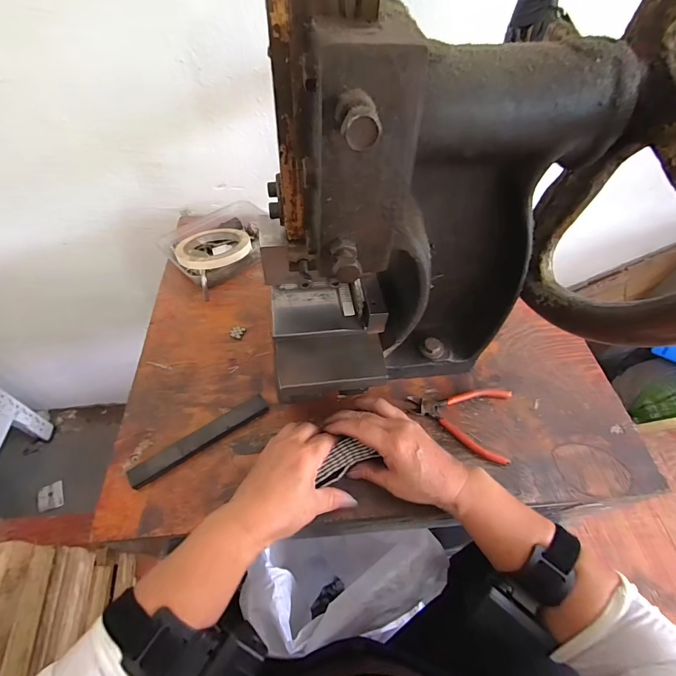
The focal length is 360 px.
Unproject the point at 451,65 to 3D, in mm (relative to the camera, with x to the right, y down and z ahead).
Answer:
(70, -168, 221)

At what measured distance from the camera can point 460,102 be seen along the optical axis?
0.224m

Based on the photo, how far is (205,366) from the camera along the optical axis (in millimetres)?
447

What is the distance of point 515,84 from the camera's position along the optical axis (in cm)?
22.3

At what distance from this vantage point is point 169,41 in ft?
1.487

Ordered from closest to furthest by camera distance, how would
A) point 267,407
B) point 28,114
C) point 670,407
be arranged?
point 267,407 < point 28,114 < point 670,407

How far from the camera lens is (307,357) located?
363 millimetres

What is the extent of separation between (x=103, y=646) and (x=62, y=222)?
69.4cm

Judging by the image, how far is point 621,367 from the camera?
113.4 centimetres

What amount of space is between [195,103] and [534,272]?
1.662 ft

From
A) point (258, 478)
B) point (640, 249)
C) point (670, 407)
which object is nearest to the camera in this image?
point (258, 478)

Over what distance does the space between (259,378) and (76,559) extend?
26.5cm

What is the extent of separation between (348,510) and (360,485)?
0.028 meters

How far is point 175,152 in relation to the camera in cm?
56.3

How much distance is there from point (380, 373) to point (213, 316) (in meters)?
0.266

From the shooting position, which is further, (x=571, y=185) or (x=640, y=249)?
(x=640, y=249)

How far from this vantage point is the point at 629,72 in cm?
22.8

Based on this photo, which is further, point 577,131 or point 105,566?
point 105,566

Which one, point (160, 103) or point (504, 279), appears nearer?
point (504, 279)

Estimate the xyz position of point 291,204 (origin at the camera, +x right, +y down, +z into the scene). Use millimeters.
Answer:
(-35, -100, 269)

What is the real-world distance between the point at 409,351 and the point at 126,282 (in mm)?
632

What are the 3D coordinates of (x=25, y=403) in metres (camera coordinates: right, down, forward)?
(-0.871, 0.182, 0.992)

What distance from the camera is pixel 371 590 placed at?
54.3cm
